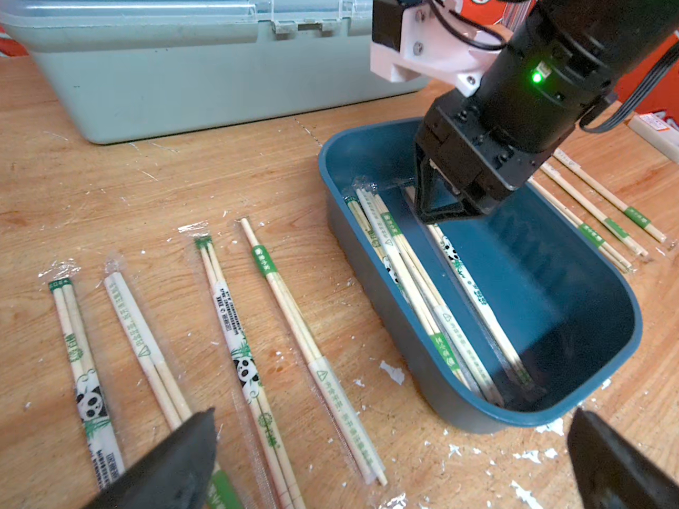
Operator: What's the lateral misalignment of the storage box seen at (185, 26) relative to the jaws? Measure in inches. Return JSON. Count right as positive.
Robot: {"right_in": -6.3}
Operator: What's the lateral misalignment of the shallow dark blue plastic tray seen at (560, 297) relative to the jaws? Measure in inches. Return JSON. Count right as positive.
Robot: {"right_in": 5.6}
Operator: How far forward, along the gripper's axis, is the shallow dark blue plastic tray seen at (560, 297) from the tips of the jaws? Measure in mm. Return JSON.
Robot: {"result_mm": 176}
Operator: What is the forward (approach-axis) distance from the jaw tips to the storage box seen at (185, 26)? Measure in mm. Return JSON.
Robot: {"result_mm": 251}
